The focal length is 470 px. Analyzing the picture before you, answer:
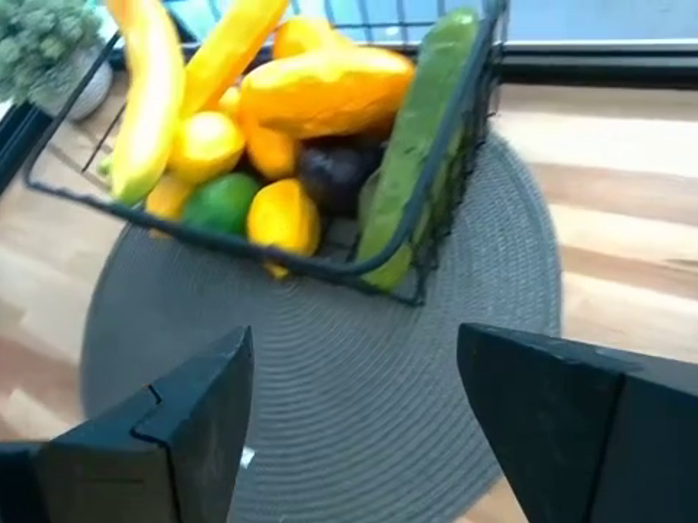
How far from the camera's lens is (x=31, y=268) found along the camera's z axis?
458 mm

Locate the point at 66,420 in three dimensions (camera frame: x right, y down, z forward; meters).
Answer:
(-0.226, 0.127, 0.358)

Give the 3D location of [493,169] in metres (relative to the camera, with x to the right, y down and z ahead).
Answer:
(0.099, -0.064, 0.335)

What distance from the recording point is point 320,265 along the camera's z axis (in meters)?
0.194

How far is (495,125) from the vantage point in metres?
0.352

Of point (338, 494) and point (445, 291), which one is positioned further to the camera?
point (445, 291)

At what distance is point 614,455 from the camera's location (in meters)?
0.062

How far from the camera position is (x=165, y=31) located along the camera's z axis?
332 millimetres

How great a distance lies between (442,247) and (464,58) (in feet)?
0.389

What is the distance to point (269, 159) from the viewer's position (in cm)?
35.4

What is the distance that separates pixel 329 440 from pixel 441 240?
14.8cm

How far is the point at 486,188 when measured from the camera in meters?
0.330

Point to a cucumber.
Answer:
[422,138]

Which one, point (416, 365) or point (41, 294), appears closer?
point (416, 365)

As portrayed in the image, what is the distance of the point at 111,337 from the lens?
380 mm

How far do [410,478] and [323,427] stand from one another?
2.35 inches

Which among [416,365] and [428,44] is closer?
[428,44]

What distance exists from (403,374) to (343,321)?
54 millimetres
